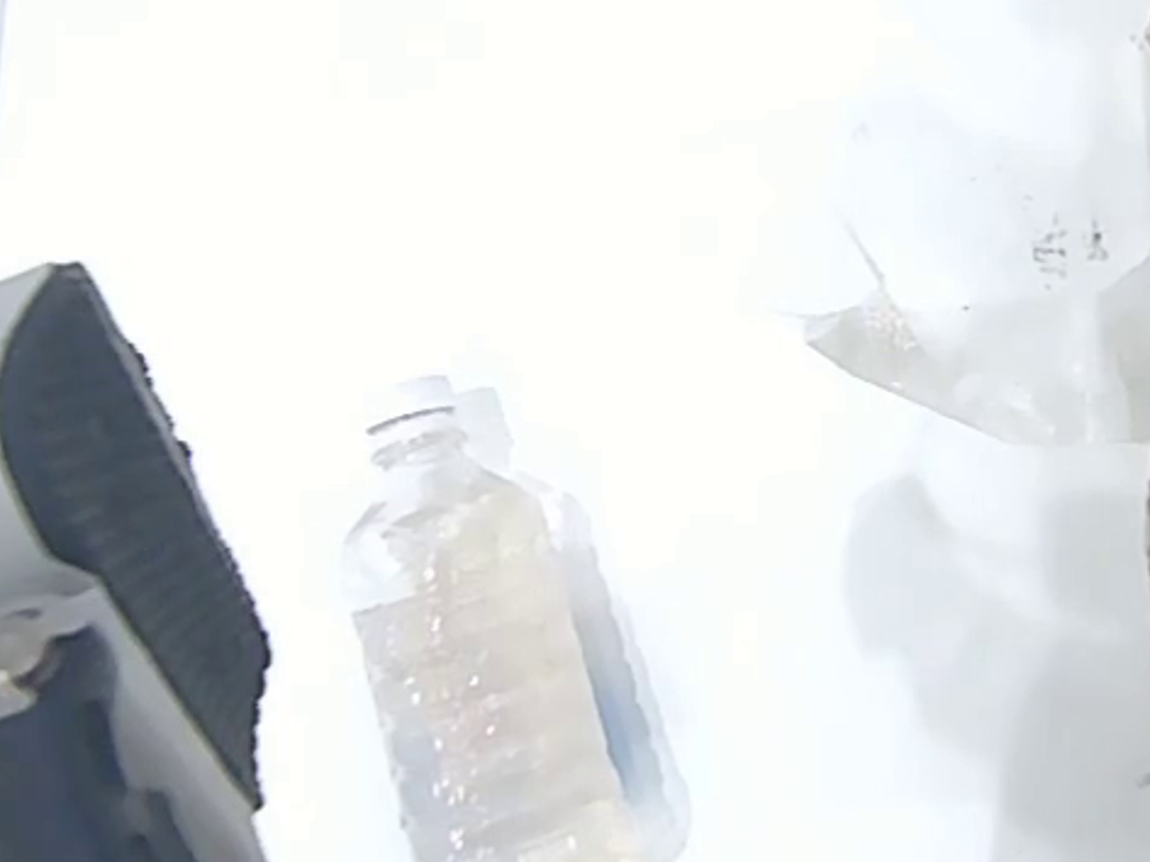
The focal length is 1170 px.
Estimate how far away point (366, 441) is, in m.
0.41
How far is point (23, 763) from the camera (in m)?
0.08
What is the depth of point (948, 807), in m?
0.36
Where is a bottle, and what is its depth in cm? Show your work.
Location: (525, 843)
Edges: (375, 708), (579, 651)
Apparent span = √((579 − 375)² + (708 − 651)²) = 212 px
True span ≈ 6.6 cm
Distance = focal length × true span / apparent span = 1170 × 6.6 / 212 = 36.4 cm
